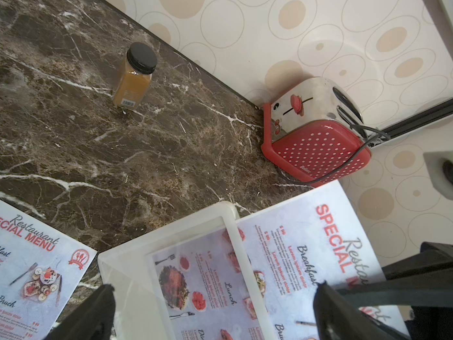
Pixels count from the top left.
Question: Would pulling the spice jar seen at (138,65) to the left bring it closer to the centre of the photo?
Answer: no

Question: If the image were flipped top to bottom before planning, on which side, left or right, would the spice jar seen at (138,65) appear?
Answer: left

